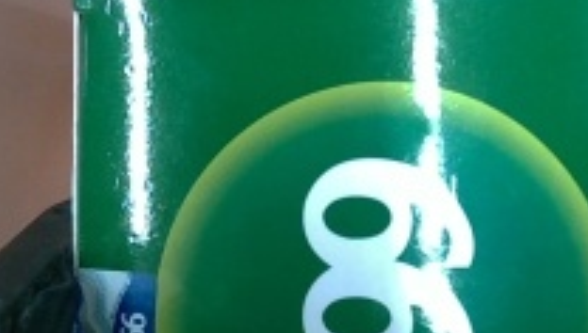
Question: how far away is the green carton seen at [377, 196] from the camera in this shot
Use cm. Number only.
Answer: 7.5

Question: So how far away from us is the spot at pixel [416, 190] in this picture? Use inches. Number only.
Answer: 2.9

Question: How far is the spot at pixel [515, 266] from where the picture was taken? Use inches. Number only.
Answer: 2.9

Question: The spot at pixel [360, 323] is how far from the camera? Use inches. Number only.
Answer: 2.9

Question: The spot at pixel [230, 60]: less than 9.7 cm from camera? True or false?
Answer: true

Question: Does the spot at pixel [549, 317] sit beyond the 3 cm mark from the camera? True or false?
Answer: true

